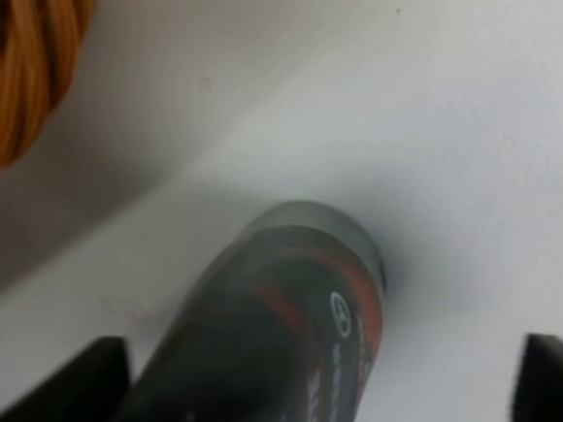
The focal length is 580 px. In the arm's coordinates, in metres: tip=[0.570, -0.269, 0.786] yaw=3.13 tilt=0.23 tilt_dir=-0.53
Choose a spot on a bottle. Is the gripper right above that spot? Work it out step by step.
Bottle: at (281, 321)
Going straight down, the gripper lands at: (331, 387)
Gap right in the image ≈ -0.004 m
Gap up in the image ≈ 0.024 m
Image right, in the arm's axes = (cos(yaw), sin(yaw)) = (cos(3.13), sin(3.13)) = (-1.000, 0.012)
Image up, in the arm's axes = (-sin(yaw), cos(yaw)) = (-0.012, -1.000)
Move = gap right × image right + gap up × image up = -0.004 × (-1.000, 0.012) + 0.024 × (-0.012, -1.000) = (0.004, -0.024) m
New position = tip + move = (0.570, -0.269) + (0.004, -0.024) = (0.574, -0.293) m
Distance to move = √(0.004² + (-0.024)²) = 0.024 m
Lined up (within 0.02 m)? 0.024 ≥ 0.02, so no
